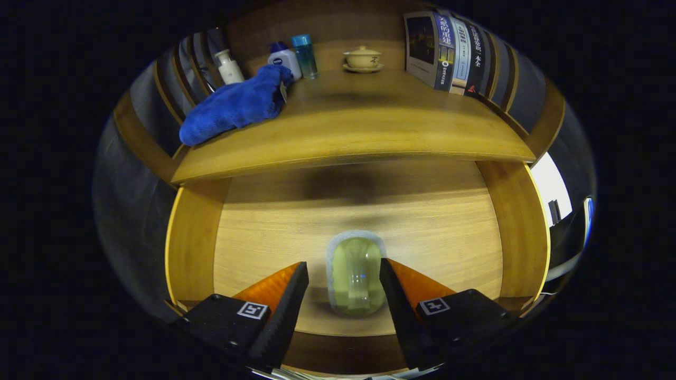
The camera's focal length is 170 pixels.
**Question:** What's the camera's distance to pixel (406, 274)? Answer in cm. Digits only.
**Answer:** 10.9

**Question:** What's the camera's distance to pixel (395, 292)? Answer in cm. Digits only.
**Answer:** 9.1

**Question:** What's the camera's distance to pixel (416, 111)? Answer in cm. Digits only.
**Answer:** 17.9

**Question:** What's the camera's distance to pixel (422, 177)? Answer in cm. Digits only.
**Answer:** 26.1

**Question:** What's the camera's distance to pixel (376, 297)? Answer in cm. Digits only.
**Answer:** 16.6

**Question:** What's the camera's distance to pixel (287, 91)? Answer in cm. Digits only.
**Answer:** 25.7

